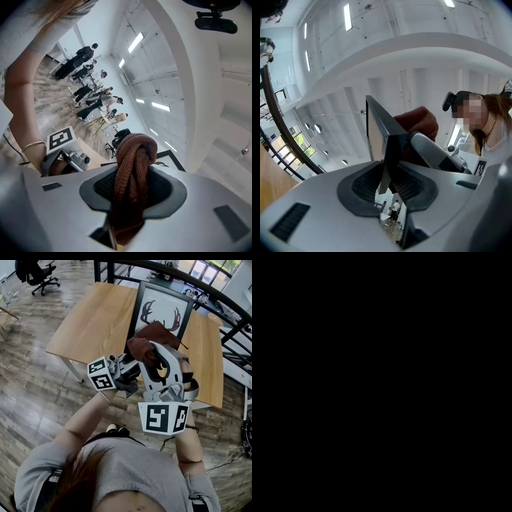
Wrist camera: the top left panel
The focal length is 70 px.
The distance from the surface at (x=187, y=129) to the surface at (x=103, y=140) is 353 centimetres.
In this image, the depth of the surface at (x=176, y=100) is roughly 317 centimetres.
In camera coordinates, the surface at (x=174, y=92) has a depth of 302 centimetres.
The distance from the camera to the surface at (x=172, y=92) is 315 centimetres.
In this image, the surface at (x=134, y=79) is behind the surface at (x=103, y=140) by roughly 206 centimetres.
From the lens, the surface at (x=182, y=106) is about 304 centimetres away.
The distance from the surface at (x=174, y=92) to the surface at (x=182, y=106) is 79 centimetres.
The surface at (x=187, y=129) has a depth from the camera of 131 centimetres.
